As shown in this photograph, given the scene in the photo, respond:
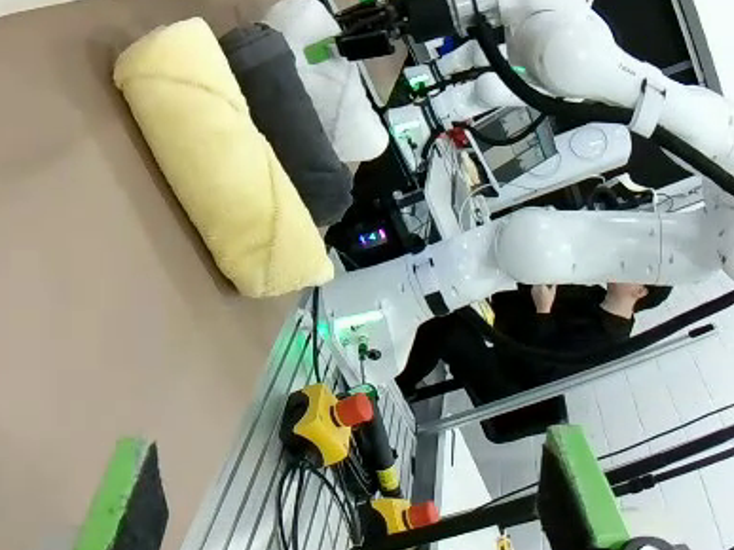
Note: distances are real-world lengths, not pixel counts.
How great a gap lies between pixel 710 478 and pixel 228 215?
278.9cm

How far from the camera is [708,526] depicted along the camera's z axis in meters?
2.429

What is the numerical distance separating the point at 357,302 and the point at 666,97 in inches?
21.76

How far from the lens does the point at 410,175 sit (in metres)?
2.128

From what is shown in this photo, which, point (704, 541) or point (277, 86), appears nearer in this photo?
point (277, 86)

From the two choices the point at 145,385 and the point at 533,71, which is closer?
the point at 145,385

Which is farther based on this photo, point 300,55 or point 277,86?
point 300,55

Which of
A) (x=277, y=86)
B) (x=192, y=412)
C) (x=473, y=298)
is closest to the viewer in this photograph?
(x=192, y=412)

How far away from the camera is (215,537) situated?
618 millimetres

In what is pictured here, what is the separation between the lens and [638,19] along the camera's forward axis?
4.070 metres

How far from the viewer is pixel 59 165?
374 millimetres

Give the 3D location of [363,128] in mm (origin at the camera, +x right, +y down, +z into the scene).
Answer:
(-4, -180, 830)

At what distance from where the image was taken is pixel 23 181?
13.40 inches

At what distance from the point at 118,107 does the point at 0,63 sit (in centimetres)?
11.3

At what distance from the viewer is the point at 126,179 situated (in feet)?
1.432

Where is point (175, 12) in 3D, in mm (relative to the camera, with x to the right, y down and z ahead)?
(-176, -243, 588)

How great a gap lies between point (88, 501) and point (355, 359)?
2.450ft

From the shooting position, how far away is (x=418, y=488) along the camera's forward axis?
1.193 m

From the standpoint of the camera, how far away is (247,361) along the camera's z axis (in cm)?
50.8

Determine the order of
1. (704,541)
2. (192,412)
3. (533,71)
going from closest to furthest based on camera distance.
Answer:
(192,412) < (533,71) < (704,541)

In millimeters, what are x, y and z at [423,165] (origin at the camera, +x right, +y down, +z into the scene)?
(194, -368, 2305)

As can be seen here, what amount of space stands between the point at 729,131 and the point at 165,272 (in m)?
0.639

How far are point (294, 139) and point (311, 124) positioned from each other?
0.94 inches
